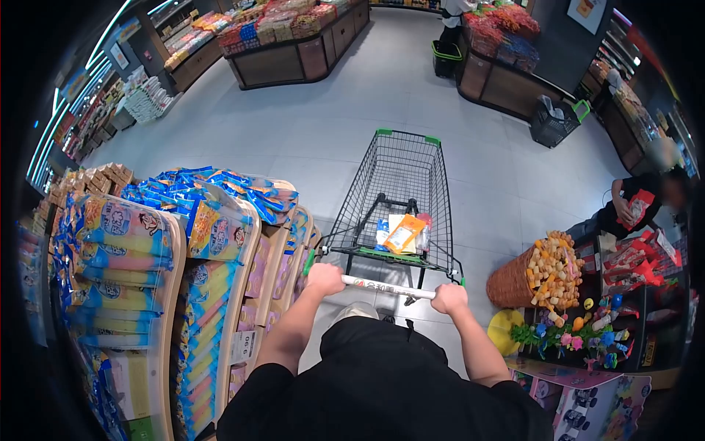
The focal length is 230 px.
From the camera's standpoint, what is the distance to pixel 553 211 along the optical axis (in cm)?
171.2

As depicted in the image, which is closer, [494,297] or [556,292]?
[556,292]

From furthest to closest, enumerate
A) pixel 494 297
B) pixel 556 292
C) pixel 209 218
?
pixel 494 297 > pixel 556 292 > pixel 209 218

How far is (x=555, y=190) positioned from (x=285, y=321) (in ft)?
9.069

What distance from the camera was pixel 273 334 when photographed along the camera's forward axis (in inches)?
16.73

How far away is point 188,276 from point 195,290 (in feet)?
0.187

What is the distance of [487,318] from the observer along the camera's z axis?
148.6 cm

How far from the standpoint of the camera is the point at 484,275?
1.599 m

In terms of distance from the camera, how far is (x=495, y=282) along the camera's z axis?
1.455 metres

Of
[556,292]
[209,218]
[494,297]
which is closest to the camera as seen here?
[209,218]

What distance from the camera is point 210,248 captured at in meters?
0.549

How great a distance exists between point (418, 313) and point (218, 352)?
1.380 meters

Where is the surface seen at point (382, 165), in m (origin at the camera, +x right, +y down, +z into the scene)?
(0.113, -0.411, 1.277)

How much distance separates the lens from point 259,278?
87.8 cm

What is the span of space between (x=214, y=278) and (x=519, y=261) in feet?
4.941

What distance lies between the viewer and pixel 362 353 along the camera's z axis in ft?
1.428

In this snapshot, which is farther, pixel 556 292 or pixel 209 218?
pixel 556 292

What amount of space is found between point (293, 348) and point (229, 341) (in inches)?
15.71

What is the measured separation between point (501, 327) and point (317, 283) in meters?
1.499

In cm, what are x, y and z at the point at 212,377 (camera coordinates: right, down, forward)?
(-52.8, 49.5, 53.2)

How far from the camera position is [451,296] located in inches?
24.08

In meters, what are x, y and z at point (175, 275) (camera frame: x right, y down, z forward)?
(-0.444, 0.094, 0.385)
